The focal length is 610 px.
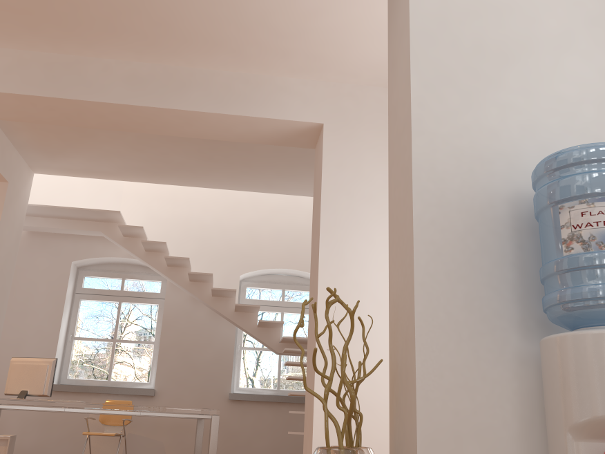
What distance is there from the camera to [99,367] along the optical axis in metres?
10.0

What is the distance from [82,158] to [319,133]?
3.16m

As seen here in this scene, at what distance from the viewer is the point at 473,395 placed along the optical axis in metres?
2.05

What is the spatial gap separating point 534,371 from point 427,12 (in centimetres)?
146

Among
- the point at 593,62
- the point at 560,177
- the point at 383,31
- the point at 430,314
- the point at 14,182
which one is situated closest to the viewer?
the point at 560,177

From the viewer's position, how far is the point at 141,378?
32.9 feet

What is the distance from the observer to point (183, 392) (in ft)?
26.4

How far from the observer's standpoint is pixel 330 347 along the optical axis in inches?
85.0

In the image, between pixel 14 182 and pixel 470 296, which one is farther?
pixel 14 182

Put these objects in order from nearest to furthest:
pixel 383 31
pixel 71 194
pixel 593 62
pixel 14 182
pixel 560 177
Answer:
pixel 560 177 → pixel 593 62 → pixel 383 31 → pixel 14 182 → pixel 71 194

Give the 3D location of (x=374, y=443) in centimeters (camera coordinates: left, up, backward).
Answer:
(-51, -152, -433)

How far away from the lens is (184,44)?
187 inches

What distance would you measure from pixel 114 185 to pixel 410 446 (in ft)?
24.7

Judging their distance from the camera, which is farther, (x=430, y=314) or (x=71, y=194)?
(x=71, y=194)

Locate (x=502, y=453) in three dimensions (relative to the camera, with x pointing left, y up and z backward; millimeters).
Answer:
(-650, -736, -2006)

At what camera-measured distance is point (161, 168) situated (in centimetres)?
711

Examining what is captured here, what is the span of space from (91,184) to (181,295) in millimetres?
2084

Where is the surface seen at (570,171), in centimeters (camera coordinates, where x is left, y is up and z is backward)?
(-85, 18, -194)

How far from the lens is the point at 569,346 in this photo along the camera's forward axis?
1.79m

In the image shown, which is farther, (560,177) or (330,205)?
(330,205)

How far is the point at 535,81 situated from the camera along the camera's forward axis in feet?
8.11

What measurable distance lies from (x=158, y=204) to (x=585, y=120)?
709cm

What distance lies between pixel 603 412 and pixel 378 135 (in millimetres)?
3635
